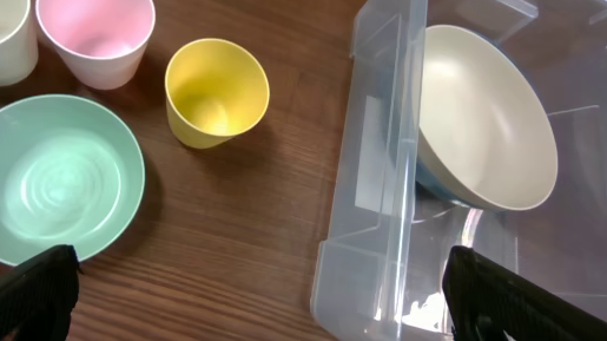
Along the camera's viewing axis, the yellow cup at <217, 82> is three hundred thirty-six millimetres out.
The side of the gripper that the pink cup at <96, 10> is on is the left.
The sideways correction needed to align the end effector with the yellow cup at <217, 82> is forty millimetres to the left.
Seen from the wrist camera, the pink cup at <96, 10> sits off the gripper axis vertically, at twenty-three millimetres up.
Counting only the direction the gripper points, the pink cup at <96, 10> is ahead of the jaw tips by two hundred fifty millimetres.
